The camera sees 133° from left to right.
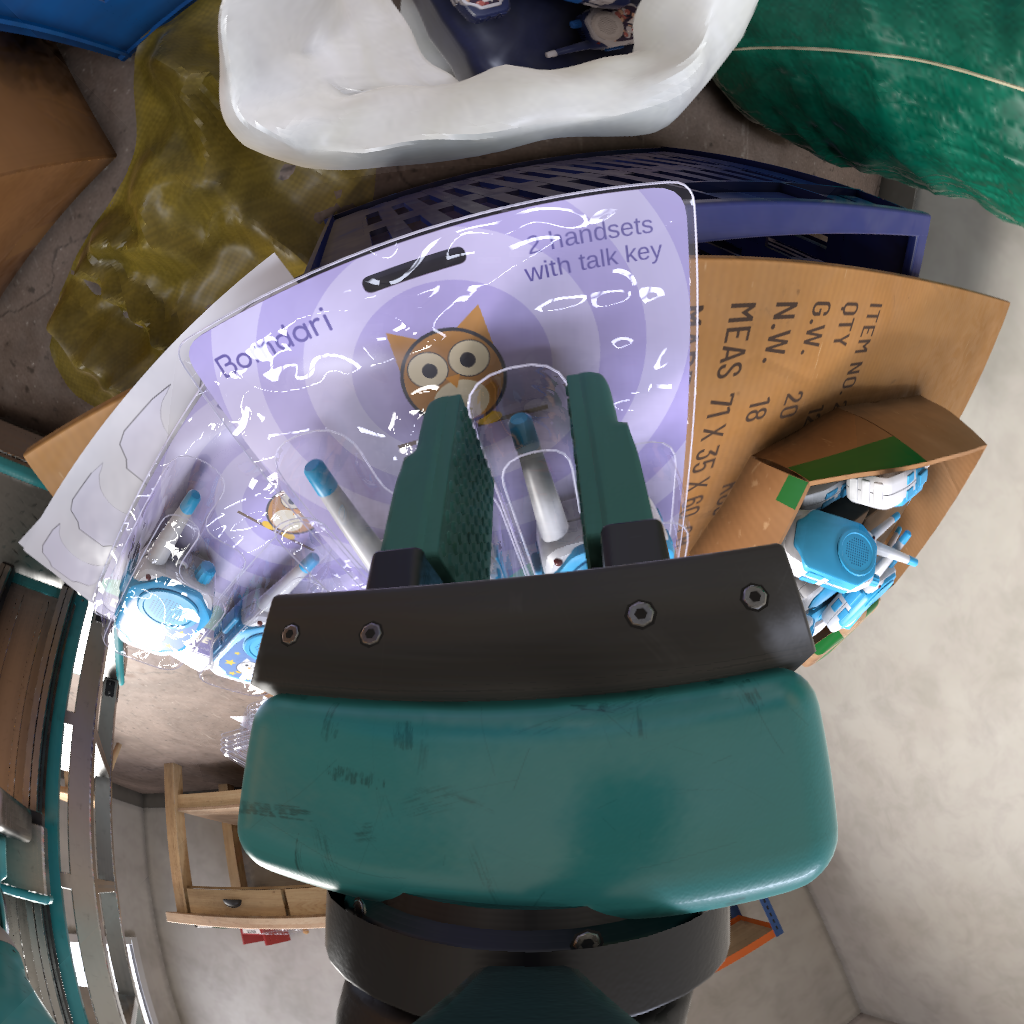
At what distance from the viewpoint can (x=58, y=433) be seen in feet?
0.415

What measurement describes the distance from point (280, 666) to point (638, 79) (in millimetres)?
337

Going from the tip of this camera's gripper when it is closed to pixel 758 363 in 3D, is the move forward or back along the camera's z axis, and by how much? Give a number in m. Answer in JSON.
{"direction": "forward", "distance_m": 0.113}

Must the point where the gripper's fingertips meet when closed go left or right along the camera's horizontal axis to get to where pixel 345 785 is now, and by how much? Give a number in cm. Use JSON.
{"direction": "left", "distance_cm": 2.9}

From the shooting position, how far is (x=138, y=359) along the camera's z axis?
16.99 inches

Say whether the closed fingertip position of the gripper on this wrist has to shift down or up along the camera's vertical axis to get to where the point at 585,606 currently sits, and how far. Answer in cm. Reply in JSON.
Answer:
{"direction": "down", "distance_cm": 3.7}

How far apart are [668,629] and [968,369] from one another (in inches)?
28.93

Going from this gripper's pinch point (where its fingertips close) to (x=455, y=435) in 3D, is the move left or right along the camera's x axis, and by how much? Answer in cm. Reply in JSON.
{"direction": "left", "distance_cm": 1.8}

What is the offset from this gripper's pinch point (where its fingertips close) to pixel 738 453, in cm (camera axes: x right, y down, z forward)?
(16.6, -2.1, 17.2)

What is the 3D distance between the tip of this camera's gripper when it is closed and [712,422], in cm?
19.2

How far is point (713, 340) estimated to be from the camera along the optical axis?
0.719ft

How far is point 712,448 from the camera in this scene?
0.287 meters

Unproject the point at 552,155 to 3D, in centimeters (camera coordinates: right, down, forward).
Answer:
(5.6, -48.9, 46.7)

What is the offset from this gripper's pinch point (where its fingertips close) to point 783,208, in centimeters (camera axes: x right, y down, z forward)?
(15.7, -15.7, 5.5)

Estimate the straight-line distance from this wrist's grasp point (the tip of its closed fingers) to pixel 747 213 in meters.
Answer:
0.200

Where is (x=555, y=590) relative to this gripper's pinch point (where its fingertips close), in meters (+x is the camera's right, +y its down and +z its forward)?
(0.002, 0.035, -0.062)

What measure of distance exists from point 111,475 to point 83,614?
26.65 inches

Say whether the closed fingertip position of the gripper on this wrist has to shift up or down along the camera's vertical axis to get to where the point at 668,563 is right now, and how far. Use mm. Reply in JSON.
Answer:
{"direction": "down", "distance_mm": 31}

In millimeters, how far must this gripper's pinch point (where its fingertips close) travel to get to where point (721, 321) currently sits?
161

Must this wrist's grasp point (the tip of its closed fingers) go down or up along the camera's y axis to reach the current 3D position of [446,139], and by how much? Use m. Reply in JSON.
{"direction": "up", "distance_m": 0.198}
